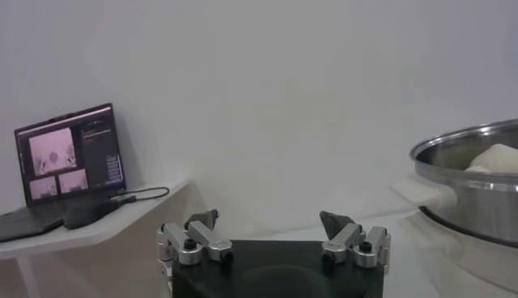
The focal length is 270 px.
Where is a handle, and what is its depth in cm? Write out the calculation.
Location: (426, 193)
Edge pixels: (396, 183), (455, 205)
Apparent size = sqrt((455 - 396)^2 + (205 - 183)^2) = 63 px
Physical size: about 7.3 cm
Depth = focal length * physical size / apparent size = 270 * 7.3 / 63 = 31.3 cm
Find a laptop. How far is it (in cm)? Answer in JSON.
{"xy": [67, 146], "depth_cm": 79.6}
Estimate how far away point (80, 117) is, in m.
0.786
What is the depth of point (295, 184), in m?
0.717
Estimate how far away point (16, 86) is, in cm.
84.2
